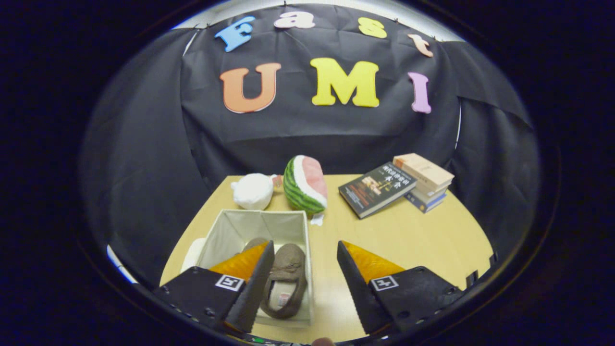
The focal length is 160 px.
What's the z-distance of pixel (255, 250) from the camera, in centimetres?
12.1 centimetres

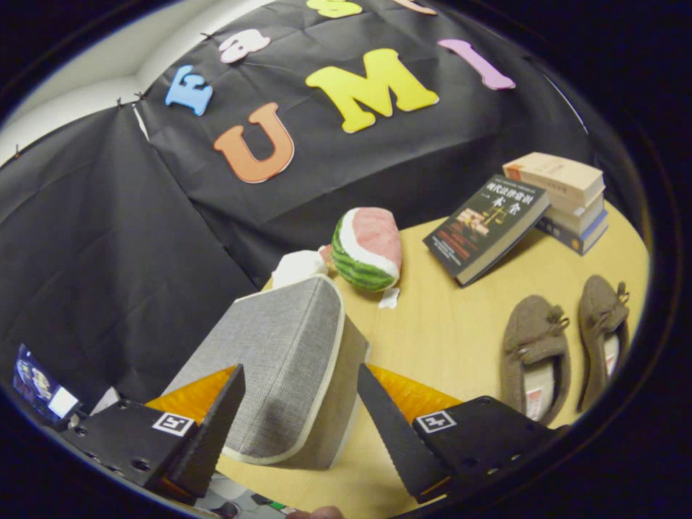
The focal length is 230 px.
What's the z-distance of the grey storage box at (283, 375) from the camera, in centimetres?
17.3 centimetres

